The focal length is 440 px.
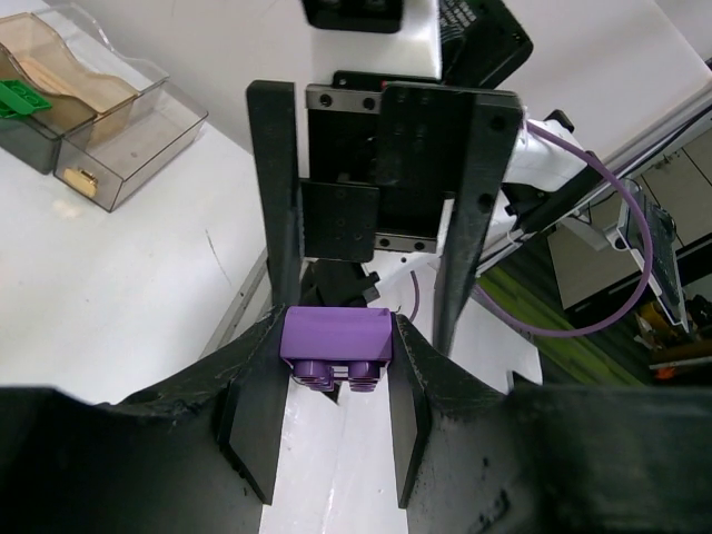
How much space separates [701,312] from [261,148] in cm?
469.0

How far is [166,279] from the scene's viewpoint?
54.8 centimetres

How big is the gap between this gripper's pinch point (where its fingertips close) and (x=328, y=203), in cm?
9.4

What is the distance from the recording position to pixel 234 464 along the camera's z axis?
0.267ft

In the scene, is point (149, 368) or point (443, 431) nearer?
point (443, 431)

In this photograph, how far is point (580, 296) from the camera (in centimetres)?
341.4

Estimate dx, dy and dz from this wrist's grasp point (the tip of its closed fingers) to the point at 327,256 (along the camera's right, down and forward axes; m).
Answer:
(-0.010, -0.025, 0.100)

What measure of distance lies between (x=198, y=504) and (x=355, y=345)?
0.065 m

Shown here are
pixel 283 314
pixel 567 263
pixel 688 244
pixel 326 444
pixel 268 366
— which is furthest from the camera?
pixel 567 263

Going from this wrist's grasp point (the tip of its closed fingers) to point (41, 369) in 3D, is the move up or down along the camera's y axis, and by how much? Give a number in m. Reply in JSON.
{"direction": "down", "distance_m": 0.078}

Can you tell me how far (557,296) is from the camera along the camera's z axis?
3.518 metres

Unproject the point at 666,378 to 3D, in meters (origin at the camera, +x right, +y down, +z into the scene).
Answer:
(2.709, 0.939, 3.763)

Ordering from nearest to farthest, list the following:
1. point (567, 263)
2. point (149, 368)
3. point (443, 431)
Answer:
point (443, 431)
point (149, 368)
point (567, 263)

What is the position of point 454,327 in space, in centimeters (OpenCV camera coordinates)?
(4.4, 2.5, 19.4)

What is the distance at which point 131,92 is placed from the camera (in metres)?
0.597

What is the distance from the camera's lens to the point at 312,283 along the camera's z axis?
576 millimetres

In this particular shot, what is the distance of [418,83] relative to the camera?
0.191 metres

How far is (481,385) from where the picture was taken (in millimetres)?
83

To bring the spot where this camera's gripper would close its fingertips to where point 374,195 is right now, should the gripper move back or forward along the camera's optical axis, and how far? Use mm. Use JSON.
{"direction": "forward", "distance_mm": 74}

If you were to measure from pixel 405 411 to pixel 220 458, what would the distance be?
0.125ft

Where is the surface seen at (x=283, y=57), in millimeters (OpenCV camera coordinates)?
(-118, -346, 702)

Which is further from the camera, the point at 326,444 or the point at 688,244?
the point at 688,244

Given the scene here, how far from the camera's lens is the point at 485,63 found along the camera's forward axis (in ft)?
0.806

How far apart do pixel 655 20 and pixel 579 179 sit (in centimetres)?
29.6

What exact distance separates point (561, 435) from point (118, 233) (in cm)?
60.0

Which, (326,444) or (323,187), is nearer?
(323,187)

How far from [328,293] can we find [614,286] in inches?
131.16
